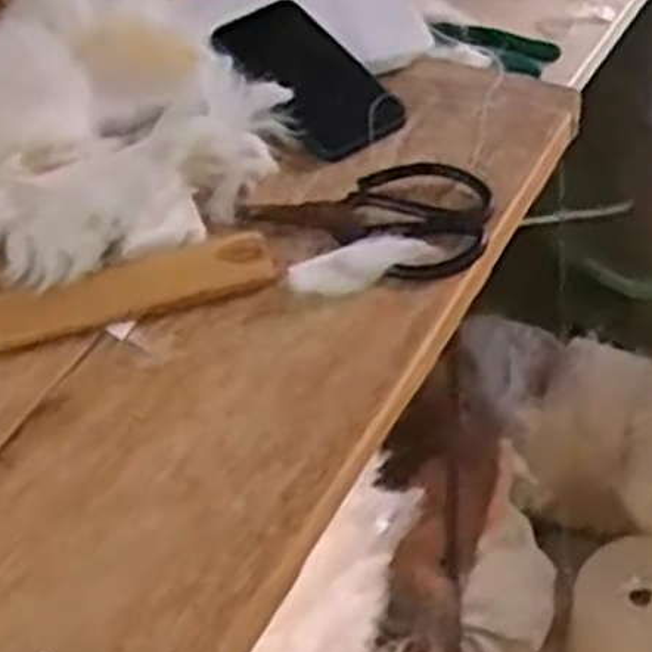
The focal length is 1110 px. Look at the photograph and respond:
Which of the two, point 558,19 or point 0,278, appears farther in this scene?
point 558,19

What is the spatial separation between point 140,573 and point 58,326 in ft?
0.630

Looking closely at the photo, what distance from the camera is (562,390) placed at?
5.392 feet

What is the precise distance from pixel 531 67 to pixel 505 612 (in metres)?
0.668

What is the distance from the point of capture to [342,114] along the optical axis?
0.822m

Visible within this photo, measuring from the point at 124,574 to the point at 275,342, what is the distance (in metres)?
0.169

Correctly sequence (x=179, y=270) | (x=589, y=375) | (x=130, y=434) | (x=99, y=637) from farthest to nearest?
(x=589, y=375) → (x=179, y=270) → (x=130, y=434) → (x=99, y=637)

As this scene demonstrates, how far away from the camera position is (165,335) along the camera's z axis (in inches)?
27.88

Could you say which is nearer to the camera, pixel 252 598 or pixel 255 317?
pixel 252 598

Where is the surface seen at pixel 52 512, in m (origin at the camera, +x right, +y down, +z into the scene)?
(-0.148, 0.101, 0.633)

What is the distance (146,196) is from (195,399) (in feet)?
0.451

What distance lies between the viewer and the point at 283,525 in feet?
1.988

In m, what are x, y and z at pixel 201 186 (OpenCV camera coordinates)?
(-0.085, -0.096, 0.770)

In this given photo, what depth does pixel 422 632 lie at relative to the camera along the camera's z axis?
1116mm

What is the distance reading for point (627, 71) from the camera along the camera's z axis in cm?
162.6

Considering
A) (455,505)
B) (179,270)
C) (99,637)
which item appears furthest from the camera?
(455,505)

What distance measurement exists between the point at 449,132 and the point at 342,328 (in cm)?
21.7

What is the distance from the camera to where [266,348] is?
695 millimetres

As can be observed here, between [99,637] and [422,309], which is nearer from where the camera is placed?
[99,637]

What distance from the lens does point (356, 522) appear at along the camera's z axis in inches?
43.48

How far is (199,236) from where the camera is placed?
76.2cm

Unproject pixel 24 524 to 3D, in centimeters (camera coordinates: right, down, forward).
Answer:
(-16.2, 10.7, 63.0)

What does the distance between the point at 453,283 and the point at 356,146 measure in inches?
6.21
